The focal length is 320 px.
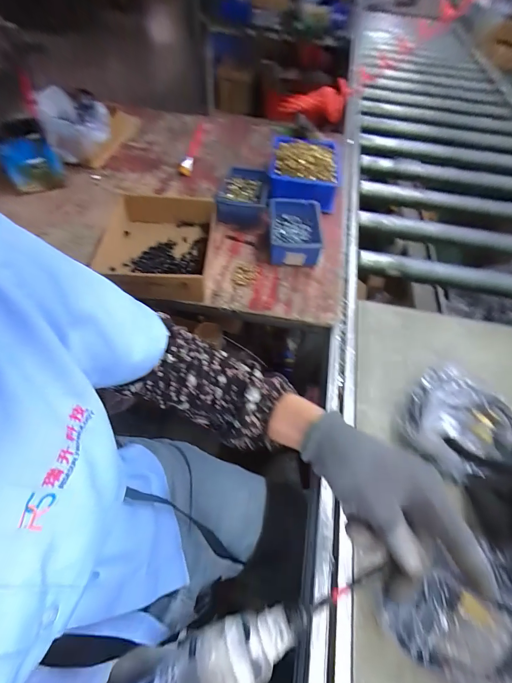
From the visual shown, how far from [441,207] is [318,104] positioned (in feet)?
1.616

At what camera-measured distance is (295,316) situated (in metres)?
0.515

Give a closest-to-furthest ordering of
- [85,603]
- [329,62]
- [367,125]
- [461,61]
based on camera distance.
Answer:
[85,603]
[367,125]
[461,61]
[329,62]

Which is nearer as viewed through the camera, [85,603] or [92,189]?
[85,603]

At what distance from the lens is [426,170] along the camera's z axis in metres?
0.941

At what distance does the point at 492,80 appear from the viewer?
4.808ft

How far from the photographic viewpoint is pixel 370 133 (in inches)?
42.16

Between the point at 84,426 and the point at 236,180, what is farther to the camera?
the point at 236,180

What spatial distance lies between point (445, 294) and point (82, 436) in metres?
1.181

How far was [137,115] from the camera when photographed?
3.068 ft

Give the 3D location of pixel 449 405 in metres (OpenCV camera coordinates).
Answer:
(0.232, 0.077, 0.381)

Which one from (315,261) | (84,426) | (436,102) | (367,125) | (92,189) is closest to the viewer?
(84,426)

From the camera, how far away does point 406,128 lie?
1118 millimetres

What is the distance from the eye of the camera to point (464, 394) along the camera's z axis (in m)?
0.387

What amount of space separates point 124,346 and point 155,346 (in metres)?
0.036

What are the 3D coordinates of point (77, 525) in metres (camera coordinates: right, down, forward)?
(-0.130, 0.134, 0.232)

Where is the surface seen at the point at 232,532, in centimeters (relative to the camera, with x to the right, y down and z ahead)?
(-3.8, 30.1, 50.0)

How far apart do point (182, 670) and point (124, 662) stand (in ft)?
0.171

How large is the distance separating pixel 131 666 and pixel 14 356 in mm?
231

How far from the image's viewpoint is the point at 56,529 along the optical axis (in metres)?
0.217

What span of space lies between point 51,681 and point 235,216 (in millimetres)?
673

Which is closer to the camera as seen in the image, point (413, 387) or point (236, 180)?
point (413, 387)

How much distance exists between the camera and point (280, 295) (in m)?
0.546
